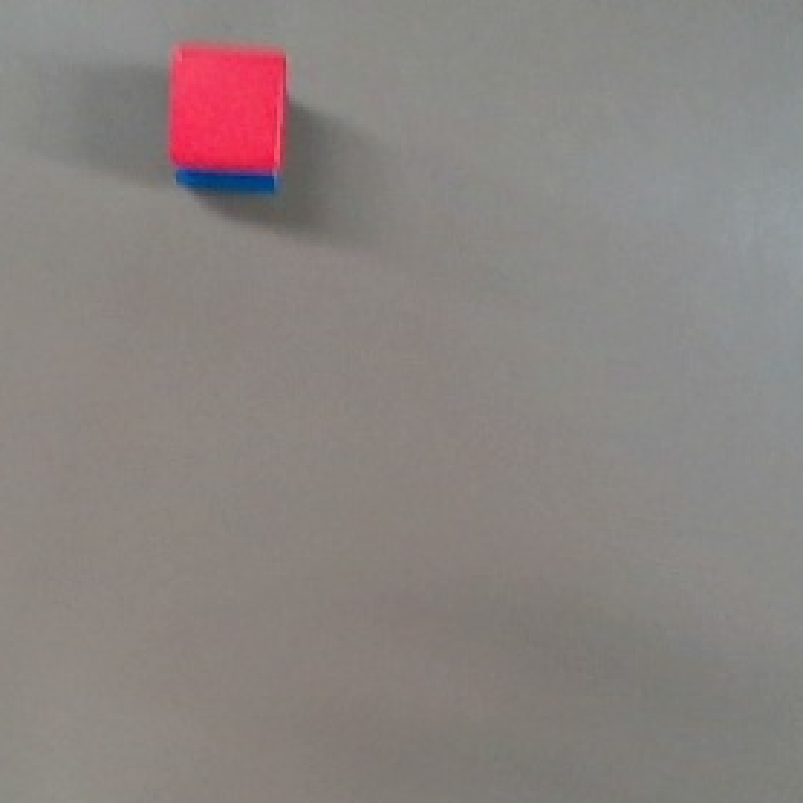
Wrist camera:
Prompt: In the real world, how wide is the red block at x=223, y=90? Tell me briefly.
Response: To fit around the red block at x=223, y=90, the fingers should spread 50 mm.

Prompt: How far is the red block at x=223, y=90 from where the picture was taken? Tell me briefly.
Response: Along the camera's viewing axis, the red block at x=223, y=90 is 481 mm out.

